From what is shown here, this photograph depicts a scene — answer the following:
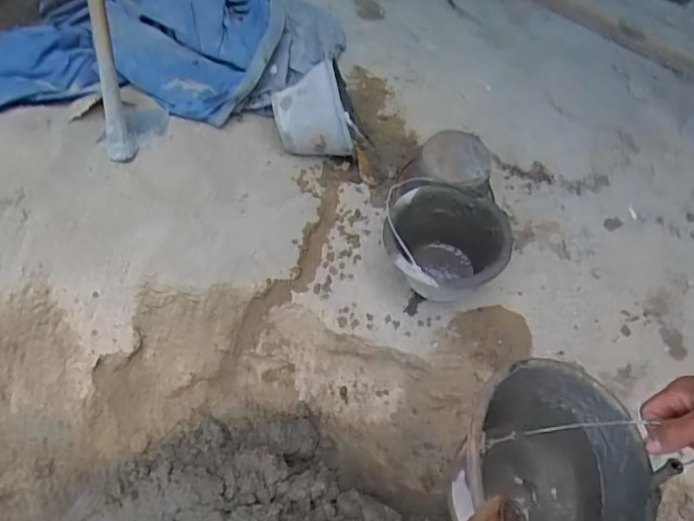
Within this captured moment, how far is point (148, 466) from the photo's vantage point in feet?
4.007

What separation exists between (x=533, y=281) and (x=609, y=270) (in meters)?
0.187

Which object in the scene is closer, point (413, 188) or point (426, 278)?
point (426, 278)

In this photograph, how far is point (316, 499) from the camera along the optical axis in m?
1.041

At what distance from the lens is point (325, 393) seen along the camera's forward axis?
124.6cm

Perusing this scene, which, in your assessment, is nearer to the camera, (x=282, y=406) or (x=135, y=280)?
(x=135, y=280)

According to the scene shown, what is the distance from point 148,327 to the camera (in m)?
1.147

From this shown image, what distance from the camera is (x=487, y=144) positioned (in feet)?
4.600

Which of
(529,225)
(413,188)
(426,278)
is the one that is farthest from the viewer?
(529,225)

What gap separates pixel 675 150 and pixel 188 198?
1.239 metres

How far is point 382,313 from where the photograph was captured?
117.2 centimetres

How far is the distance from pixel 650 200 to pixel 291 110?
894mm

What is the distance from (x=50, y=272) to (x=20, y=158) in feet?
0.945

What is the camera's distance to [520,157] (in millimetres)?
1433

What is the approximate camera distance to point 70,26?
4.969 ft

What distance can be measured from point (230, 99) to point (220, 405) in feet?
2.240

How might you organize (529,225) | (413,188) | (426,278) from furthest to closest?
1. (529,225)
2. (413,188)
3. (426,278)

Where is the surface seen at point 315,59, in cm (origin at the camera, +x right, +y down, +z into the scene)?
(-7.7, -49.8, 136.7)

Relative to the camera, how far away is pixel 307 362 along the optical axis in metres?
1.241

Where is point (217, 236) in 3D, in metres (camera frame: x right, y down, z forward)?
(-0.265, -0.049, 1.135)

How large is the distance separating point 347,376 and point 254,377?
204 millimetres

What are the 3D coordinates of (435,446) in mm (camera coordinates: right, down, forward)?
(194, 406, 1198)
